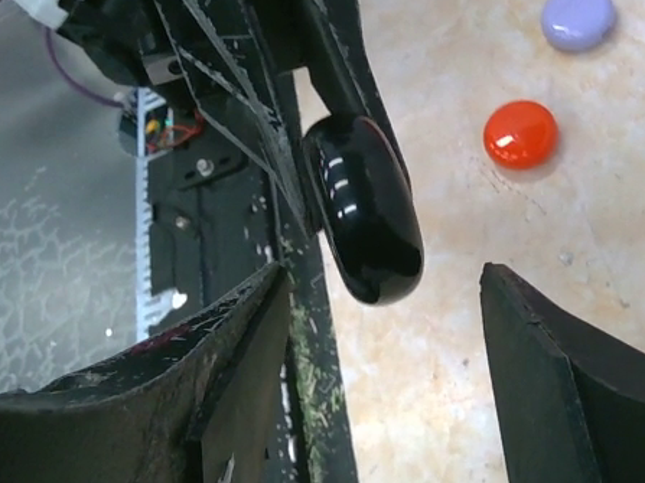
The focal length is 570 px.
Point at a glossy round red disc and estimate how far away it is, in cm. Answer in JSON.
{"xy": [523, 133], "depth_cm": 36.8}
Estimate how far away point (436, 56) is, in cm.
44.3
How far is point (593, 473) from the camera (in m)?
0.070
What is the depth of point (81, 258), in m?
0.498
